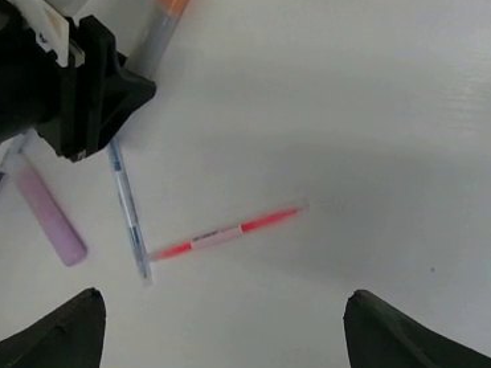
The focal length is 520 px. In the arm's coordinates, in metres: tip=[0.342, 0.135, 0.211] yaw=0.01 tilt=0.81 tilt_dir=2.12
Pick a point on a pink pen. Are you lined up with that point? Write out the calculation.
Pink pen: pixel (70, 249)
Where the gripper would land if lowered vertically: (390, 199)
Error right in the image ≈ -0.282 m
Error up in the image ≈ -0.061 m
Image right, in the arm's axes = (cos(yaw), sin(yaw)) = (cos(0.01), sin(0.01)) = (1.000, 0.010)
Image up, in the arm's axes = (-sin(yaw), cos(yaw)) = (-0.010, 1.000)
Move = error right · image right + error up · image up = -0.282 · (1.000, 0.010) + (-0.061) · (-0.010, 1.000) = (-0.281, -0.064) m
New position = tip + move = (0.342, 0.135) + (-0.281, -0.064) = (0.061, 0.071) m
Length of the move = √((-0.281)² + (-0.064)²) = 0.288 m
Lined up (within 0.02 m)? 0.288 ≥ 0.02, so no
